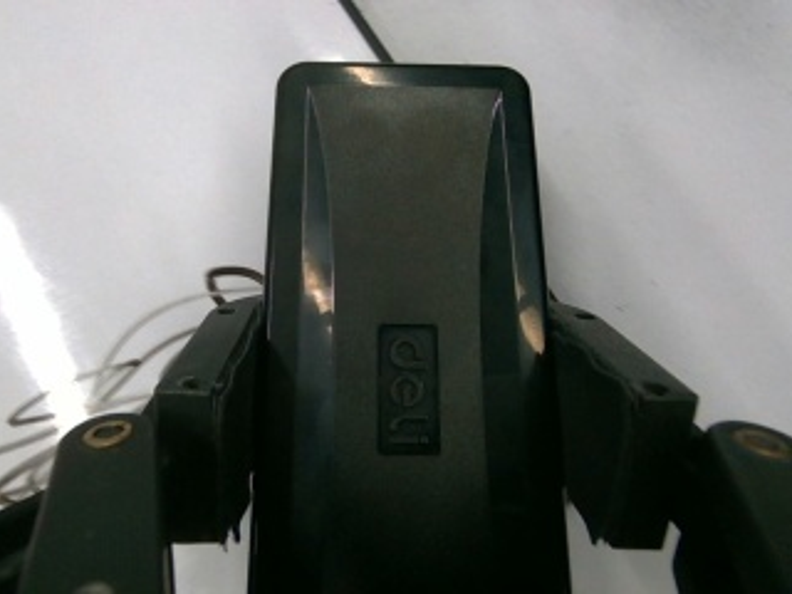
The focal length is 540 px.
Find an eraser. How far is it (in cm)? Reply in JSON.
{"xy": [402, 335], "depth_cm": 7.9}
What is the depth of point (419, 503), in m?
0.073
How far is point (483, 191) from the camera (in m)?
0.085
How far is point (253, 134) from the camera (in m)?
0.132
